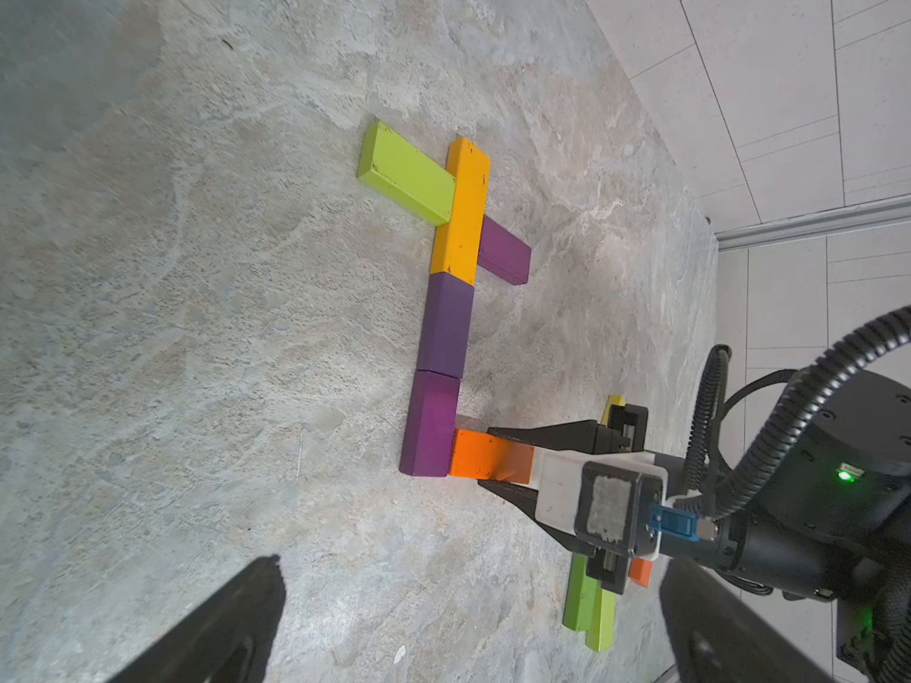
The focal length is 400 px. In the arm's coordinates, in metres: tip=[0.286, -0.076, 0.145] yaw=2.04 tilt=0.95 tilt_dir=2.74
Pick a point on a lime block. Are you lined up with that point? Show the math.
Lime block: pixel (404, 179)
Where the gripper would land if it went straight down: (265, 480)
Gap right in the image ≈ 0.062 m
Gap up in the image ≈ 0.151 m
Image right, in the arm's axes = (cos(yaw), sin(yaw)) = (cos(2.04), sin(2.04)) = (-0.452, 0.892)
Image up, in the arm's axes = (-sin(yaw), cos(yaw)) = (-0.892, -0.452)
Move = gap right * image right + gap up * image up = 0.062 * (-0.452, 0.892) + 0.151 * (-0.892, -0.452) = (-0.163, -0.013) m
New position = tip + move = (0.286, -0.076) + (-0.163, -0.013) = (0.123, -0.089) m
Length of the move = sqrt((-0.163)^2 + (-0.013)^2) = 0.164 m
Lined up (within 0.02 m)? 0.164 >= 0.02, so no
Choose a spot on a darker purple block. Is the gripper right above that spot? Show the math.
Darker purple block: pixel (445, 324)
Where the gripper would land if it went straight down: (265, 480)
Gap right in the image ≈ 0.097 m
Gap up in the image ≈ 0.075 m
Image right, in the arm's axes = (cos(yaw), sin(yaw)) = (cos(2.04), sin(2.04)) = (-0.452, 0.892)
Image up, in the arm's axes = (-sin(yaw), cos(yaw)) = (-0.892, -0.452)
Move = gap right * image right + gap up * image up = 0.097 * (-0.452, 0.892) + 0.075 * (-0.892, -0.452) = (-0.111, 0.053) m
New position = tip + move = (0.286, -0.076) + (-0.111, 0.053) = (0.175, -0.023) m
Length of the move = sqrt((-0.111)^2 + 0.053^2) = 0.123 m
Lined up (within 0.02 m)? 0.123 >= 0.02, so no
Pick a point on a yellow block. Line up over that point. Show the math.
Yellow block: pixel (463, 208)
Where the gripper would land if it went straight down: (265, 480)
Gap right in the image ≈ 0.109 m
Gap up in the image ≈ 0.149 m
Image right, in the arm's axes = (cos(yaw), sin(yaw)) = (cos(2.04), sin(2.04)) = (-0.452, 0.892)
Image up, in the arm's axes = (-sin(yaw), cos(yaw)) = (-0.892, -0.452)
Move = gap right * image right + gap up * image up = 0.109 * (-0.452, 0.892) + 0.149 * (-0.892, -0.452) = (-0.182, 0.030) m
New position = tip + move = (0.286, -0.076) + (-0.182, 0.030) = (0.104, -0.046) m
Length of the move = sqrt((-0.182)^2 + 0.030^2) = 0.184 m
Lined up to begin with (within 0.02 m)? 0.184 >= 0.02, so no
